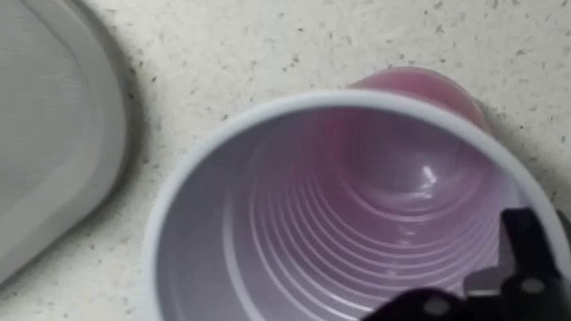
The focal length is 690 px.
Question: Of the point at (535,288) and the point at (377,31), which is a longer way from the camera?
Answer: the point at (377,31)

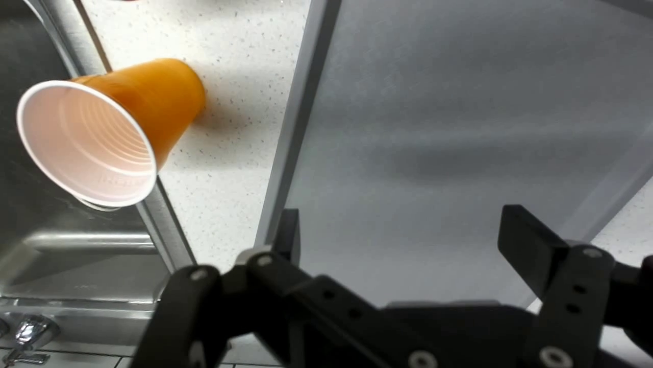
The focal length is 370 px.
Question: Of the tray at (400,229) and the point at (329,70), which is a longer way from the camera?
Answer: the tray at (400,229)

